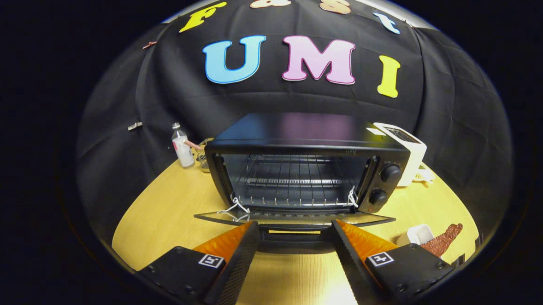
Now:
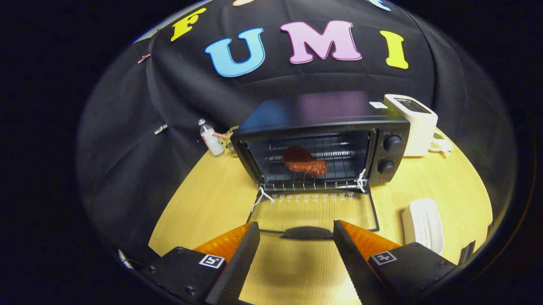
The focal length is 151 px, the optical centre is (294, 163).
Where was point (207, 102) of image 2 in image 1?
[187, 106]
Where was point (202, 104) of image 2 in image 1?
[182, 107]
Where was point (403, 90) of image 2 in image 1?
[388, 120]
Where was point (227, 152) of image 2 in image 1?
[197, 165]
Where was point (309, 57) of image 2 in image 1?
[303, 75]
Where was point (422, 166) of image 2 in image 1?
[406, 196]
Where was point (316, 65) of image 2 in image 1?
[307, 85]
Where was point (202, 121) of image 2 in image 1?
[176, 125]
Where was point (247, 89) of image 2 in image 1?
[231, 100]
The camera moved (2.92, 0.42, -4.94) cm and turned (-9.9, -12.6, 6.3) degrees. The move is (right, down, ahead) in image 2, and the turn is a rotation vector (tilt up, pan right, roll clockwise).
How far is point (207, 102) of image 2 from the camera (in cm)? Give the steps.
Same point in image 1: (187, 106)
Lens distortion: too large to triangulate
Depth by eye ~ 69.5 cm
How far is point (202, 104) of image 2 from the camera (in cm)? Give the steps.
Same point in image 1: (182, 107)
Lens distortion: too large to triangulate
Depth by eye ~ 69.5 cm
